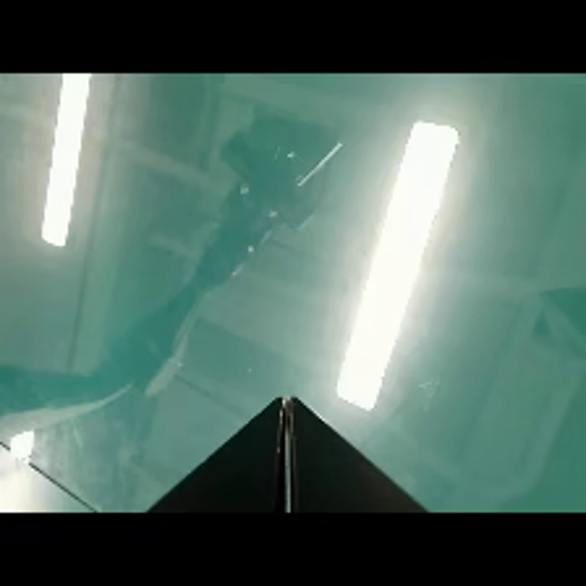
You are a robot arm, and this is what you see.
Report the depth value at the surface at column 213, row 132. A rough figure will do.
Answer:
It's about 39 cm away.
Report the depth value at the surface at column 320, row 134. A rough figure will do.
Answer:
It's about 35 cm away.
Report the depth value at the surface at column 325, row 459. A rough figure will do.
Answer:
It's about 12 cm away.
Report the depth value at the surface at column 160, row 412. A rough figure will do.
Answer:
It's about 45 cm away.
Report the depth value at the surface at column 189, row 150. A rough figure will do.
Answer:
It's about 40 cm away.
